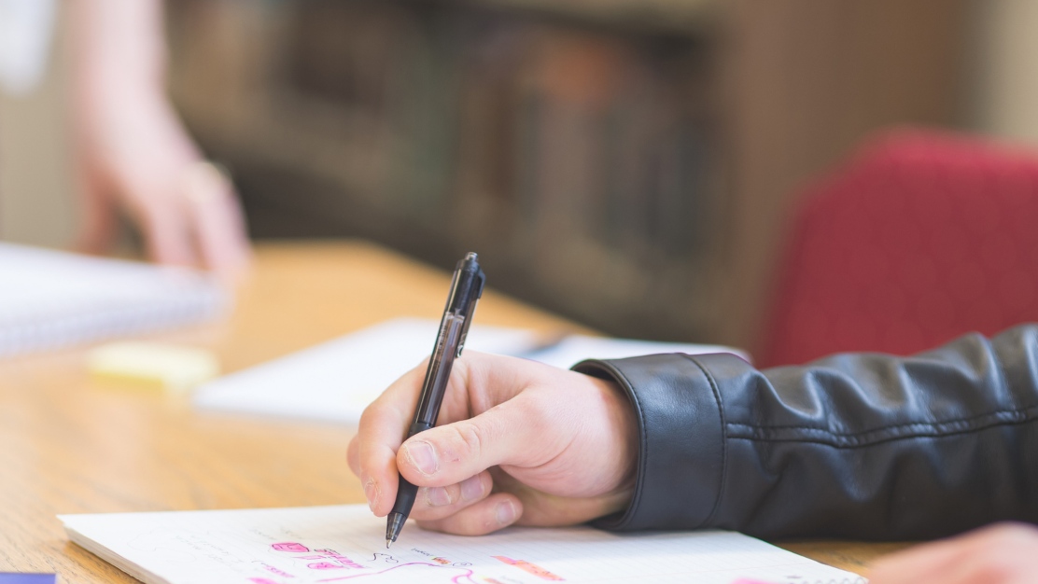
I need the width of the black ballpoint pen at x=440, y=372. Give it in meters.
0.009 m

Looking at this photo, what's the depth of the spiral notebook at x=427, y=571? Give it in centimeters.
91.5 cm

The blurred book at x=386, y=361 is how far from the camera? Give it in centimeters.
135.0 cm

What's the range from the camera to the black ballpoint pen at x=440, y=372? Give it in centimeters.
96.8 cm

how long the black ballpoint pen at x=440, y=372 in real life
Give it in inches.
5.3 in

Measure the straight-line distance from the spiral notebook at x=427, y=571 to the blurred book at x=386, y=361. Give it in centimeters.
44.6 cm

